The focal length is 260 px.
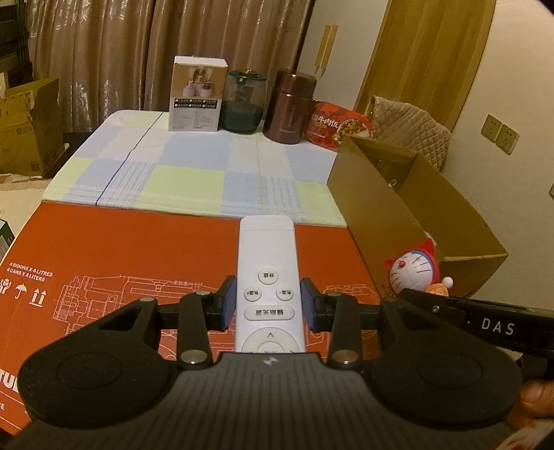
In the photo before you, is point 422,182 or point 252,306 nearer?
point 252,306

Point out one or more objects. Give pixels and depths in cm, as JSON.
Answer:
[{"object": "red printed cardboard sheet", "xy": [121, 263], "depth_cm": 30.2}, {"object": "white remote", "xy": [267, 277], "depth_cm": 15.0}]

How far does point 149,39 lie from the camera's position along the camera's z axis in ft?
3.518

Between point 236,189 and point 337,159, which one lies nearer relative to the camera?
point 236,189

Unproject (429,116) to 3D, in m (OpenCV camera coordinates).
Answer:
(0.583, -0.381, 0.763)

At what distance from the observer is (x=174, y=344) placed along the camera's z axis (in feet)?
0.798

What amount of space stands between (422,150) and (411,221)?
714 millimetres

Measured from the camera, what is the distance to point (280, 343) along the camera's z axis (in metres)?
0.119

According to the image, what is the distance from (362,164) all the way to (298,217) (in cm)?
14.7

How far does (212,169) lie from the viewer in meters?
0.515

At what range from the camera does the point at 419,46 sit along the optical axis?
2.034 feet

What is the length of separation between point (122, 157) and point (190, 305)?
0.511 metres

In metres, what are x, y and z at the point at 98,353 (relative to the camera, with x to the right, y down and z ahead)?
(-0.047, 0.036, 0.052)

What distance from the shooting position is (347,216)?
1.553 ft

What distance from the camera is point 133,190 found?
0.413 metres

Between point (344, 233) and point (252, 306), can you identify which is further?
point (344, 233)

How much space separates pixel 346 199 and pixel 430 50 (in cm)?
70.8

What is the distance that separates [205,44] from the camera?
4.010 feet
